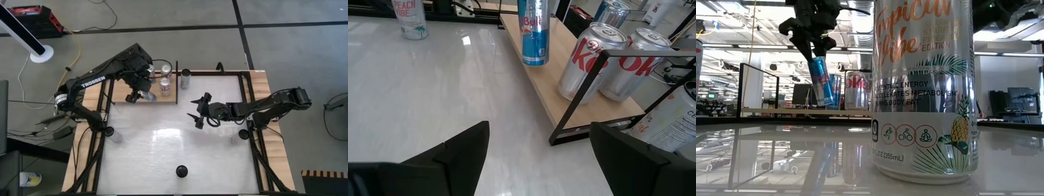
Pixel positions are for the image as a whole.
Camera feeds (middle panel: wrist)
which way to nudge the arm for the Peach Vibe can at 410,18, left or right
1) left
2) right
1
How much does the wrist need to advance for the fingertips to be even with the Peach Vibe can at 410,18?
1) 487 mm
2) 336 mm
2
